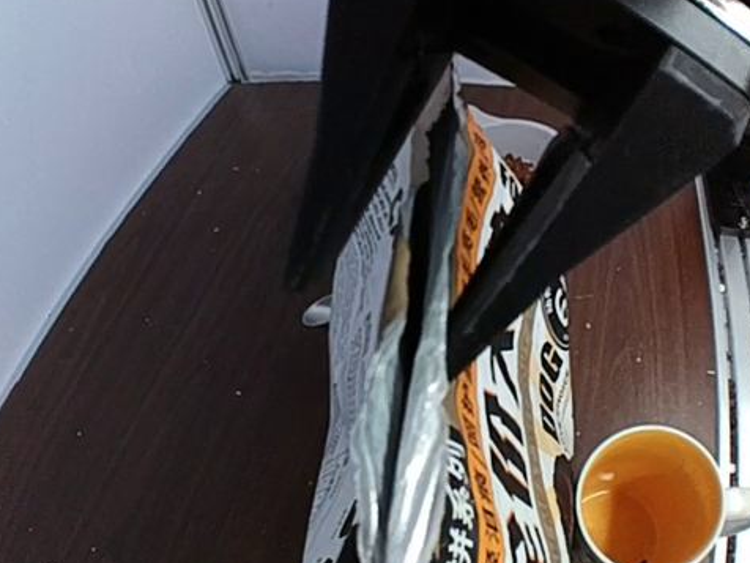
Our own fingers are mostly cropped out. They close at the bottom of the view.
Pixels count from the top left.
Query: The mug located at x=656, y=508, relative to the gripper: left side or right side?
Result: right
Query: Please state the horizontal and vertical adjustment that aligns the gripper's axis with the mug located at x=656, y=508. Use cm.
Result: 19.1 to the right / 19.4 down
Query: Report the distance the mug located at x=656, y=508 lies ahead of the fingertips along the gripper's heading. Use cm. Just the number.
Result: 15.8
